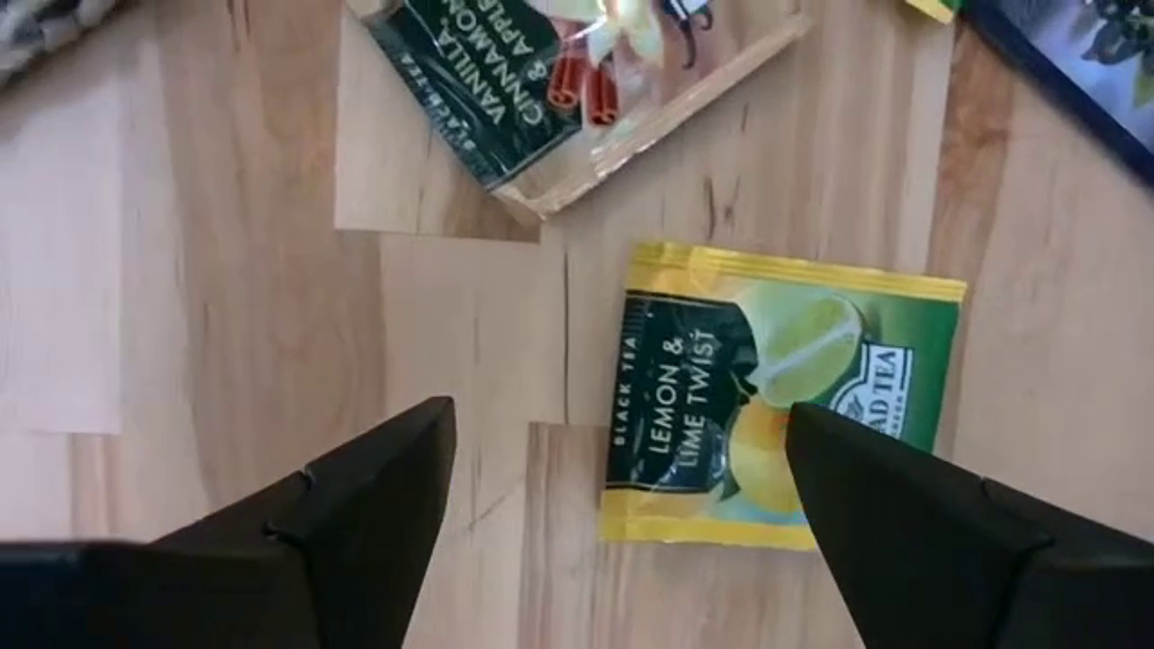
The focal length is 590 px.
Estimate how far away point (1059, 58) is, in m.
0.13
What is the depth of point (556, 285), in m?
0.13
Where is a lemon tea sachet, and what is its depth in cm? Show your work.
Location: (760, 334)
Edges: (763, 544), (799, 260)
Apparent size = √((799 - 763)² + (544 - 260)²) = 286 px
Physical size ≈ 6.5 cm
Depth = focal length · physical size / apparent size = 590 · 6.5 / 286 = 13.4 cm
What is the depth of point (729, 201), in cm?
13.1
